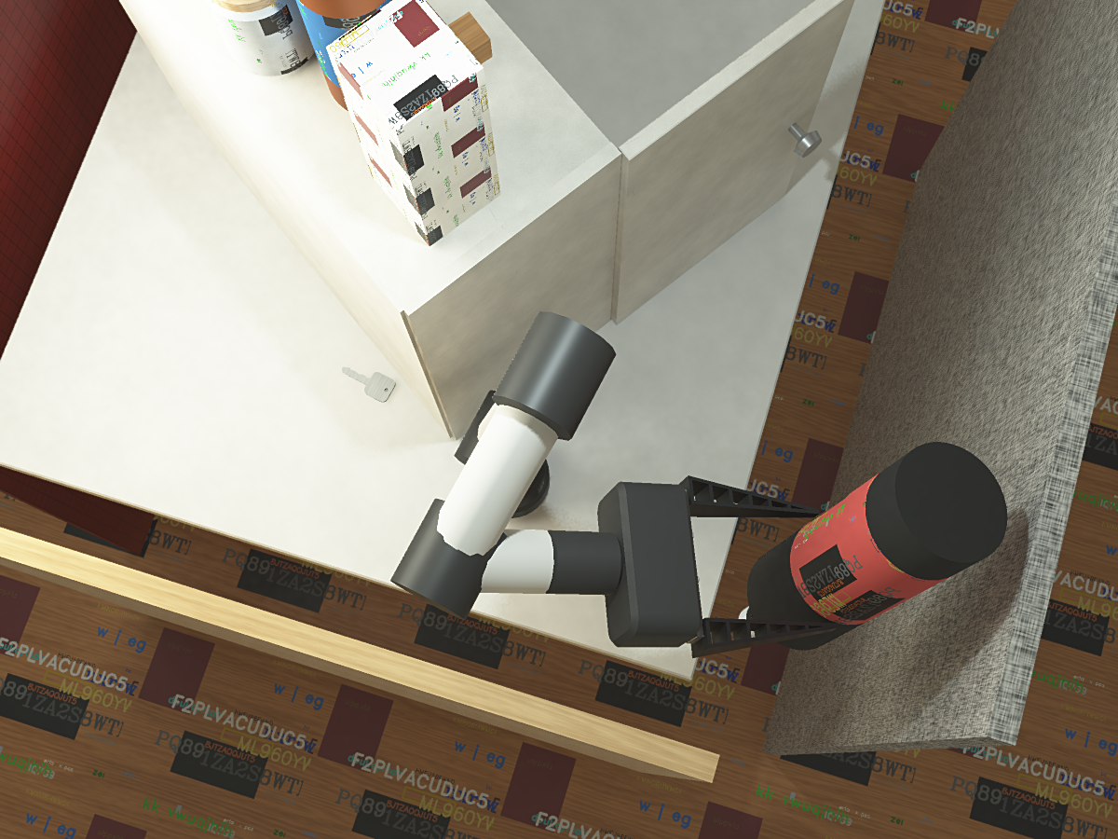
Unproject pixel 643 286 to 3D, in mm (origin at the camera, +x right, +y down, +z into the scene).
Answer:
(85, -134, 1434)

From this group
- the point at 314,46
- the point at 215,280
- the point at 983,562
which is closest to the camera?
the point at 314,46

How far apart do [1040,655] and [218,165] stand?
1441mm

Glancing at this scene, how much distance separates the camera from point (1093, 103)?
4.024ft

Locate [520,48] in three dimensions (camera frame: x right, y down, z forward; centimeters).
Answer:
(-3.0, -28.8, 110.6)

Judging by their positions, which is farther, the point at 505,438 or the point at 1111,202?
the point at 1111,202

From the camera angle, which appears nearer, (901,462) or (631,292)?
(901,462)

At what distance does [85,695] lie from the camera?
7.236 ft

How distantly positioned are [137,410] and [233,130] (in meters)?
0.384

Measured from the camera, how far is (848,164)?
94.26 inches

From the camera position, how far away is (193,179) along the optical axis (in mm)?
1538

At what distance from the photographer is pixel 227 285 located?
1509 mm

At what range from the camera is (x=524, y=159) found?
1.084m

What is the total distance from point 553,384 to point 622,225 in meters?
0.328

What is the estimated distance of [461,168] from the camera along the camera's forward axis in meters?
0.987

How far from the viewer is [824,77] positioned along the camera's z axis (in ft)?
4.114

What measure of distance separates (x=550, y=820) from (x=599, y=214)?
4.103ft
